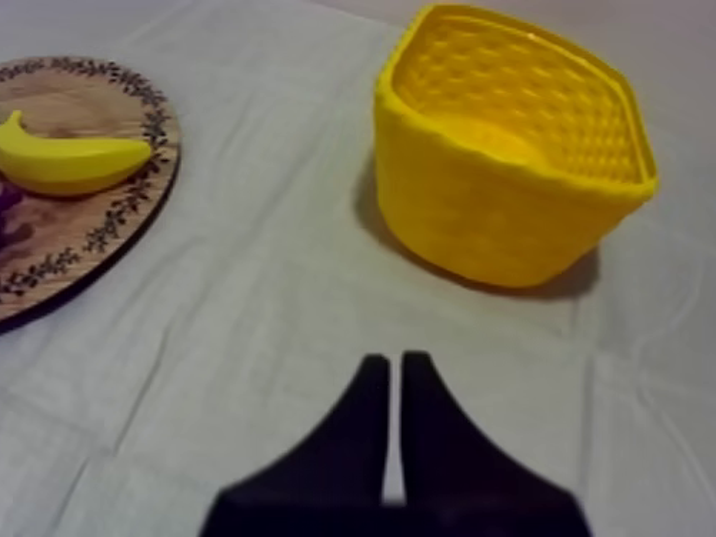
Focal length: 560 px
Estimate the camera's range to the banana at [67, 159].
About 31.5 cm

Estimate the camera's range to point [518, 342].
About 33.0 cm

Estimate the camera's range to point [75, 357].
About 26.9 cm

Estimate the camera's range to point [509, 266].
About 33.2 cm

Estimate the camera's range to point [705, 143].
About 56.5 cm

Estimate the camera's range to the board at [109, 214].
About 32.7 cm

